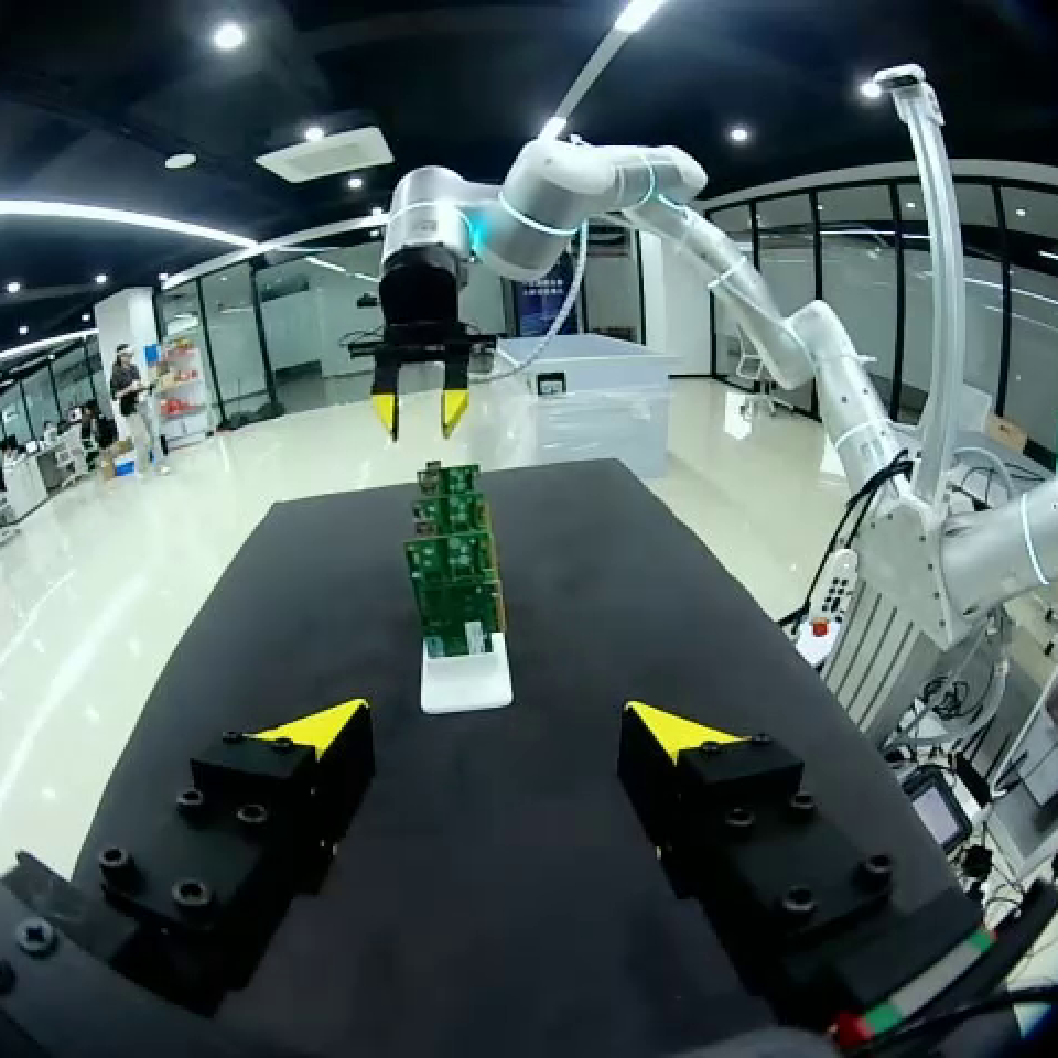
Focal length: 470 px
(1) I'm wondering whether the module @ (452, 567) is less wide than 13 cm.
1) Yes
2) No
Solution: 1
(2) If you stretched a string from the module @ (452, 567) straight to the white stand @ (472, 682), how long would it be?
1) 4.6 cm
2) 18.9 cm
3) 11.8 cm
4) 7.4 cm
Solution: 3
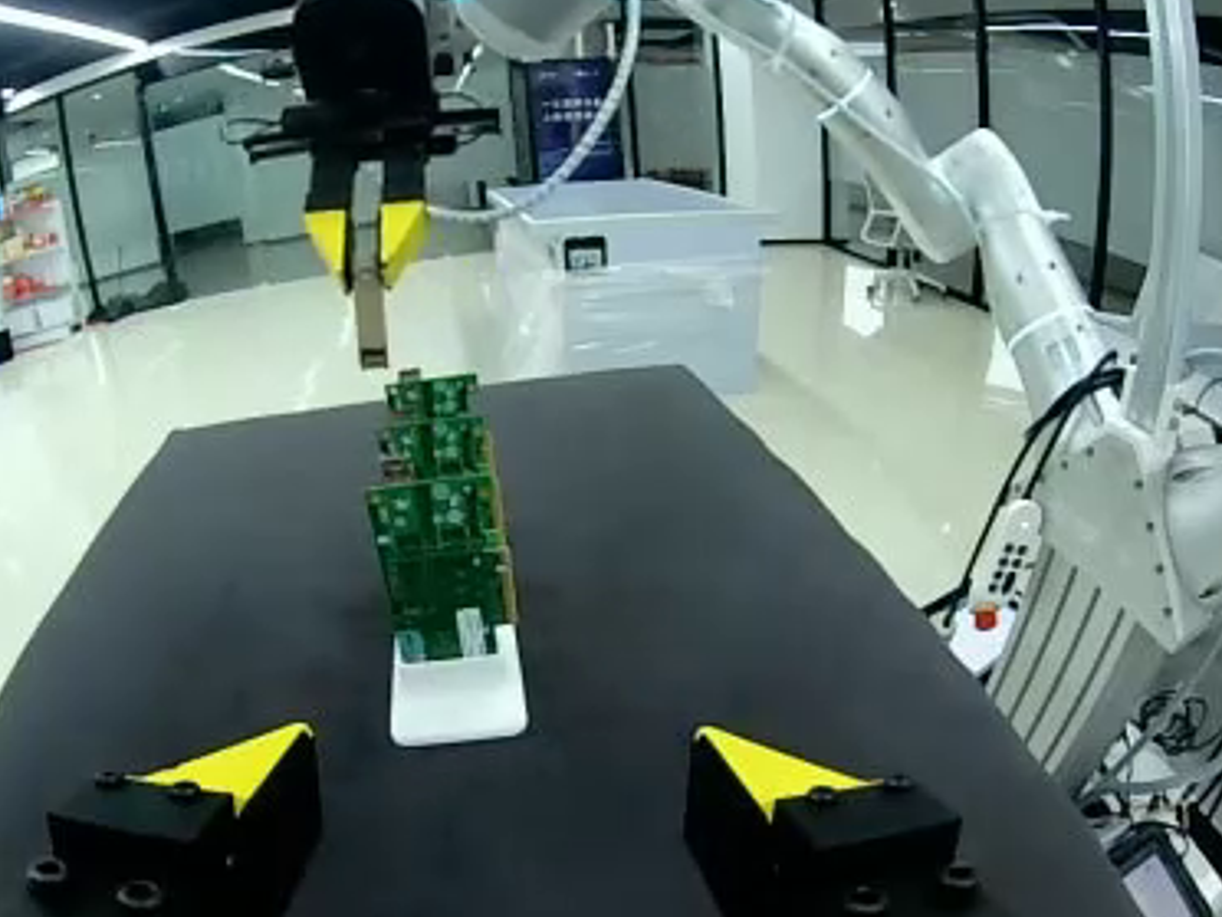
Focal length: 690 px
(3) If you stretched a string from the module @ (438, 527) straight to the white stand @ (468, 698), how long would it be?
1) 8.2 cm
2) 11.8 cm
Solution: 2
